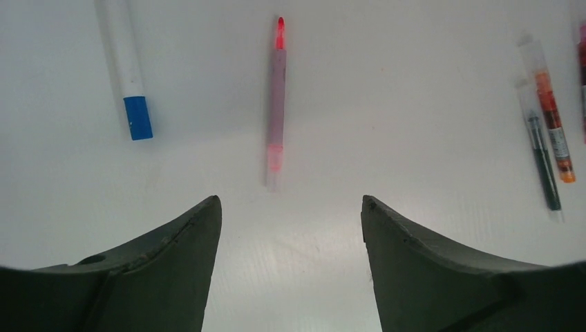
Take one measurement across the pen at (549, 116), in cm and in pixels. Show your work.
True span ≈ 14.7 cm
Edges: (527, 36), (569, 183)
Apparent span = sqrt((569 - 527)^2 + (183 - 36)^2) = 153 px
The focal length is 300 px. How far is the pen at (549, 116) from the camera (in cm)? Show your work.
Depth = focal length * true span / apparent span = 300 * 14.7 / 153 = 28.8 cm
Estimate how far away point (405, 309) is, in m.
0.091
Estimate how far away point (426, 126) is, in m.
0.266
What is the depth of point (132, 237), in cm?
24.7
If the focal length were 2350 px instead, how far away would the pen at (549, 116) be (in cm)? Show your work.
Depth = focal length * true span / apparent span = 2350 * 14.7 / 153 = 225.8 cm
